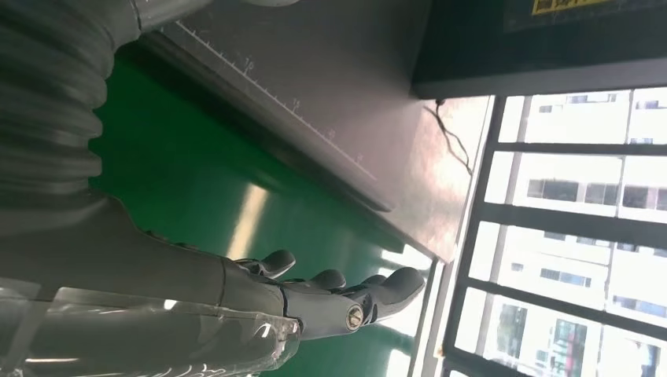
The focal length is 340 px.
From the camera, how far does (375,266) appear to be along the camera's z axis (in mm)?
528

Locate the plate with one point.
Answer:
(314, 118)
